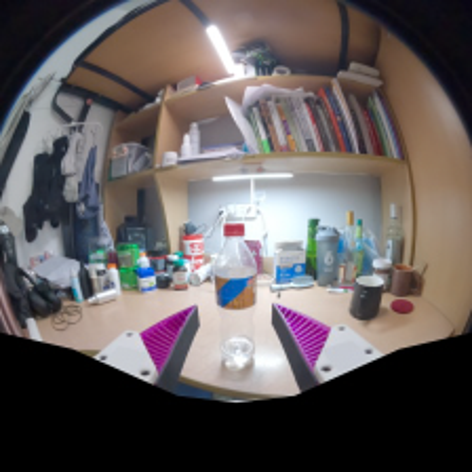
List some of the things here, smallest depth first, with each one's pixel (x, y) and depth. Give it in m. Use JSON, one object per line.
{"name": "clear plastic bottle", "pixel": [234, 266], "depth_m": 0.234}
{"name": "black mug", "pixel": [367, 293], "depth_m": 0.353}
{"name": "book", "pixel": [357, 112], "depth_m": 0.458}
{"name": "book", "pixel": [352, 138], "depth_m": 0.481}
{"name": "book", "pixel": [342, 127], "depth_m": 0.496}
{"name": "book", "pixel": [277, 121], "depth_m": 0.565}
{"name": "book", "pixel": [279, 108], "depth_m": 0.569}
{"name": "book", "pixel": [264, 108], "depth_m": 0.575}
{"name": "gray shaker bottle", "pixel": [327, 239], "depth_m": 0.611}
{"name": "green bottle", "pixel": [359, 249], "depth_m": 0.620}
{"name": "green bottle", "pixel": [310, 251], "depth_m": 0.719}

